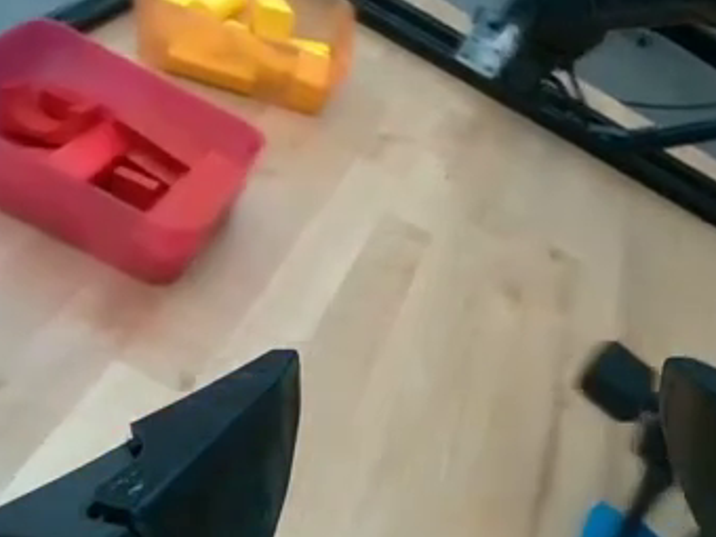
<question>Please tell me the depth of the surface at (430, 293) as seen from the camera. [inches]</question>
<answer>Roughly 21.8 inches.</answer>
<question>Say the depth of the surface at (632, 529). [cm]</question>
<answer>About 39.0 centimeters from the camera.</answer>
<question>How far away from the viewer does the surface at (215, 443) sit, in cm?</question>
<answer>Looks like 7.5 centimeters.</answer>
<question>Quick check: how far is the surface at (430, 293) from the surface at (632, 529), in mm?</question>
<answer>roughly 235 millimeters</answer>
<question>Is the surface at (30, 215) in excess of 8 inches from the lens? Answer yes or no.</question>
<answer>yes</answer>
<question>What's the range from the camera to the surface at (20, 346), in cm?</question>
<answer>I'd estimate 40.8 centimeters.</answer>
